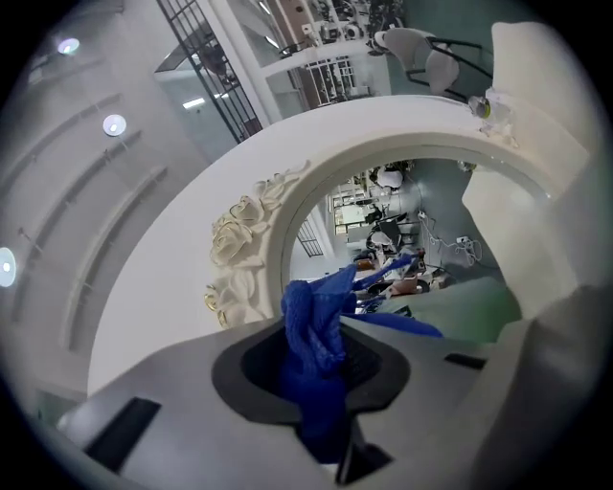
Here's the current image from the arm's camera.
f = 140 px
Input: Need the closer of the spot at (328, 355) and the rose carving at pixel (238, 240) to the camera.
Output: The spot at (328, 355) is nearer.
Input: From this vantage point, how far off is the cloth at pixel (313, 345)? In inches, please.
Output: 3.2in, roughly.
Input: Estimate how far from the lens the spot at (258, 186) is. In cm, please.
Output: The depth is 19.8cm.
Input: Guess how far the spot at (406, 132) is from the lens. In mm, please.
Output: Maybe 214mm.
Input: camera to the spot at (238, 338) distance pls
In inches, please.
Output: 2.7in, roughly.
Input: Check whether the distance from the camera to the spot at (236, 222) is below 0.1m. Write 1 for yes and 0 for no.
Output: 0
